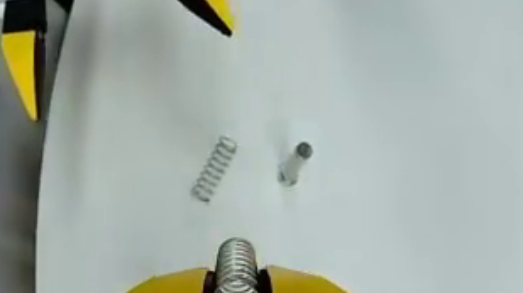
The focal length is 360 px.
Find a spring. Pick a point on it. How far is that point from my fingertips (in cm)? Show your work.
Where the fingertips would meet: at (235, 278), depth ≈ 12.5 cm
Spring: at (222, 153), depth ≈ 28.5 cm
Ahead = object depth - fingertip depth = 28.5 - 12.5 = 16.0 cm
Right of the fingertips ≈ -0.6 cm
Down from the fingertips ≈ -3.0 cm
Total distance = sqrt(ahead^2 + right^2 + down^2) = sqrt(16.0^2 + (-0.6)^2 + (-3.0)^2) = 16.3 cm
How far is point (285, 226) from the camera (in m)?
0.260
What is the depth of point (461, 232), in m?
0.254
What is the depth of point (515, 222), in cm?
25.5
